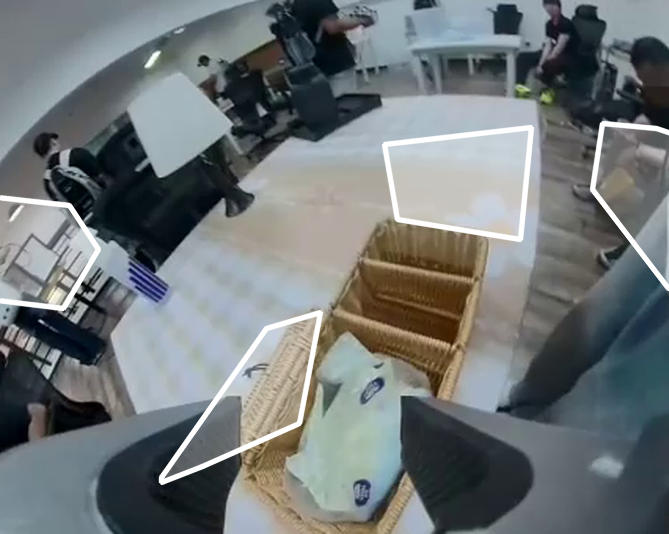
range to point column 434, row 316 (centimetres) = 25.8
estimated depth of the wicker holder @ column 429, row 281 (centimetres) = 22.5
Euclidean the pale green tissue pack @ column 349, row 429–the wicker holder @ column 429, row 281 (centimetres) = 15.3
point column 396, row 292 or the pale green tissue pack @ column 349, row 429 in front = pale green tissue pack @ column 349, row 429
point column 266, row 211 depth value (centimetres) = 56.9
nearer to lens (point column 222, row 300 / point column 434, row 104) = point column 222, row 300
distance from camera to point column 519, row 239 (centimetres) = 29.7
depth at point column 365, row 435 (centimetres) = 15.3
